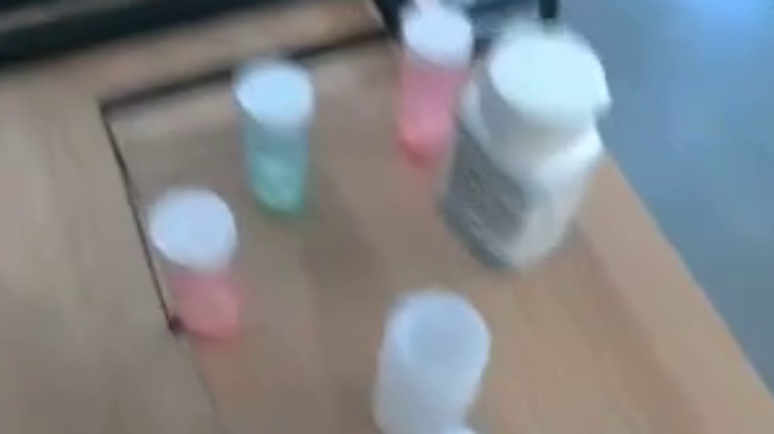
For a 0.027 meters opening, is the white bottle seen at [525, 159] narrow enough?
no
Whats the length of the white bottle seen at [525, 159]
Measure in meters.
It measures roughly 0.089 meters.
